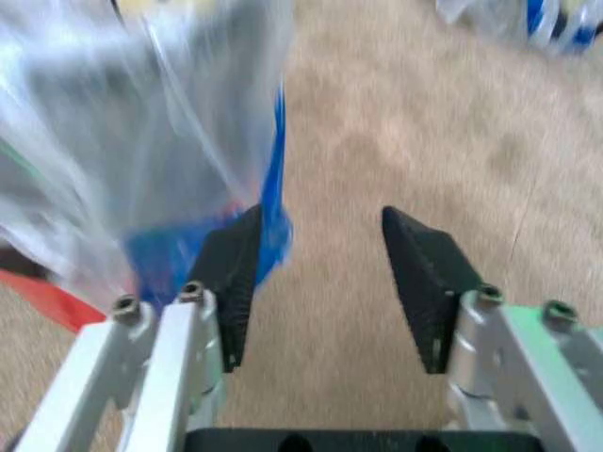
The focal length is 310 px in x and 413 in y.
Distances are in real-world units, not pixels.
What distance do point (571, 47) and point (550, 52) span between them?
0.131ft

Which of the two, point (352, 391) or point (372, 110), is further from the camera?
point (372, 110)

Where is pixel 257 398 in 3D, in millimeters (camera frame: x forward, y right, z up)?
(391, -54, -164)

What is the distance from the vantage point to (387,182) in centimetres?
54.4

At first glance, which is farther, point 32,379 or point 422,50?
point 422,50

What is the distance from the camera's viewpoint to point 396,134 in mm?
591

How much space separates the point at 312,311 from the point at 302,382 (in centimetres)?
7.6

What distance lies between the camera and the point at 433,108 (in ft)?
2.039

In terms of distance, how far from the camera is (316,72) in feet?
2.199

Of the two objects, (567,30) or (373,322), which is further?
(567,30)

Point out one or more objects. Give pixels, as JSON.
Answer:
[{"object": "bag", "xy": [141, 151]}]

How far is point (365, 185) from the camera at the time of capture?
0.541 metres

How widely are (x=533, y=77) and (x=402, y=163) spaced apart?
14.67 inches

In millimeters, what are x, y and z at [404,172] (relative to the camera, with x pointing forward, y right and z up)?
(553, 189, 74)

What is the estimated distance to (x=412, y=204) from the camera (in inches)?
20.66

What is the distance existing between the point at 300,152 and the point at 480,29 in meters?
0.514

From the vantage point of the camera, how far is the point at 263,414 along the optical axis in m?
0.383

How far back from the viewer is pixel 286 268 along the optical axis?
0.471m
